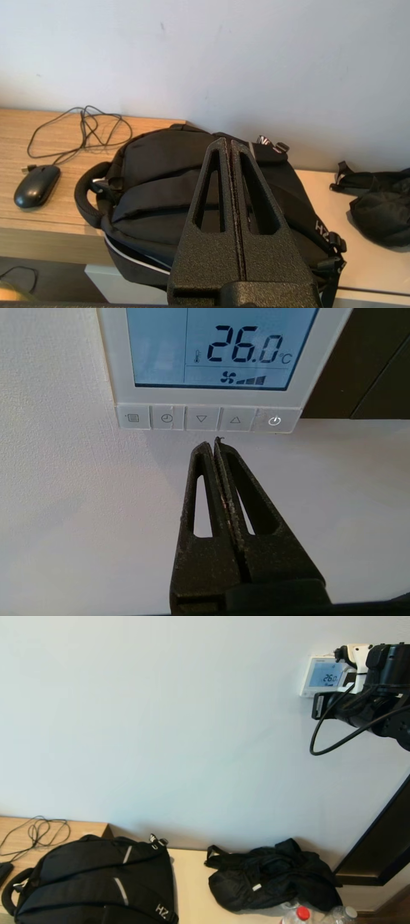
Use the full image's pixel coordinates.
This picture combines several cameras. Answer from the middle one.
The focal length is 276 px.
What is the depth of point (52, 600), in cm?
46.6
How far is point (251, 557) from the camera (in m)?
0.076
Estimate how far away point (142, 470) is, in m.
0.196
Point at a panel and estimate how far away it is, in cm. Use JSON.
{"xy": [111, 360], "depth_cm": 10.7}
